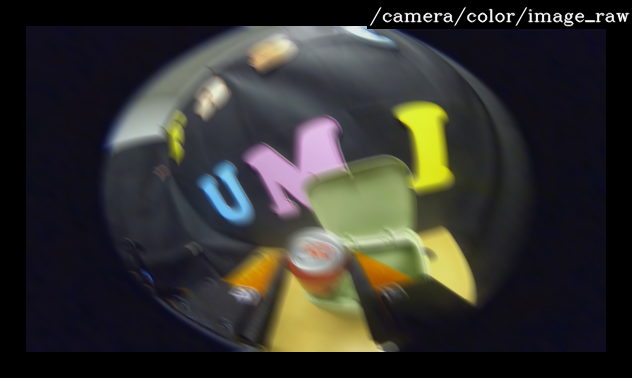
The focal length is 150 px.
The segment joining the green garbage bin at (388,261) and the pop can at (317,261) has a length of 29.9 centimetres.
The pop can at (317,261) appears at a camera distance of 11.9 centimetres.
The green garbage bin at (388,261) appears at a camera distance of 31.1 centimetres.
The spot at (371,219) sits 26.0 centimetres from the camera.
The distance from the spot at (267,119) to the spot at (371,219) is 43.3 centimetres.
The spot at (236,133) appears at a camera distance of 44.1 centimetres.
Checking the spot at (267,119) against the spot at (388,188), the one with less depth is the spot at (388,188).
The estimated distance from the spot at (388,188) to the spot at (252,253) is 97.2 centimetres.
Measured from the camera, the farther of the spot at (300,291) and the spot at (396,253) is the spot at (300,291).
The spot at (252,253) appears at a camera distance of 86.7 centimetres.
